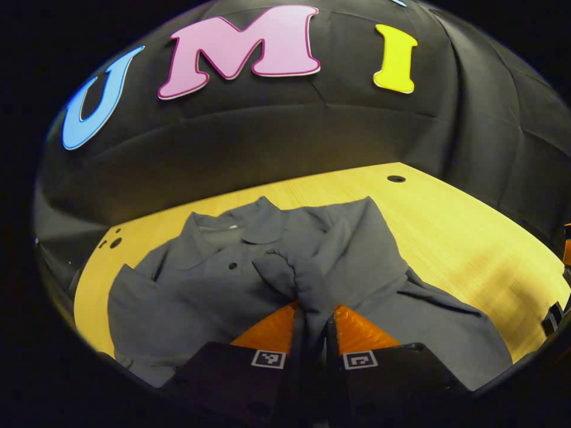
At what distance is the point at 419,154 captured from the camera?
0.545 m

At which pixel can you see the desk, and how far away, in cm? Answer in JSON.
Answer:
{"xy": [460, 238], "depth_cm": 23.5}

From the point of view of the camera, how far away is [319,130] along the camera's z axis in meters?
0.441

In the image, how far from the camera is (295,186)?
0.503 m

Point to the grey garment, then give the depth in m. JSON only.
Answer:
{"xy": [222, 279], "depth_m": 0.254}

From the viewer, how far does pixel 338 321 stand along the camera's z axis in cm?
10.1

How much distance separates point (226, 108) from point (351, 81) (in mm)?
313

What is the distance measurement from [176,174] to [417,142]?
782 millimetres

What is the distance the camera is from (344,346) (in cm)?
7.0

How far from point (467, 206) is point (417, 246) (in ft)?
0.812

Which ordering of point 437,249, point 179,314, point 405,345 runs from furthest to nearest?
point 437,249 > point 179,314 > point 405,345

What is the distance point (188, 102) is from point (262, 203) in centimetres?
32.5

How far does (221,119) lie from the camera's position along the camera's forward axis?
37.4 cm

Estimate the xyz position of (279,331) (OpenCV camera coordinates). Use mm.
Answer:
(-6, 76, 91)

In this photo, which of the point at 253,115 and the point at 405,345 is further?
the point at 253,115

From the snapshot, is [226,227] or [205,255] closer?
[205,255]

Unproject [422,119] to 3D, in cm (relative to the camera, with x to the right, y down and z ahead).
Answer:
(44.3, -37.7, 44.8)

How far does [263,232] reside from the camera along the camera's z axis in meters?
0.339

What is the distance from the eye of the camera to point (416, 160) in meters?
0.564
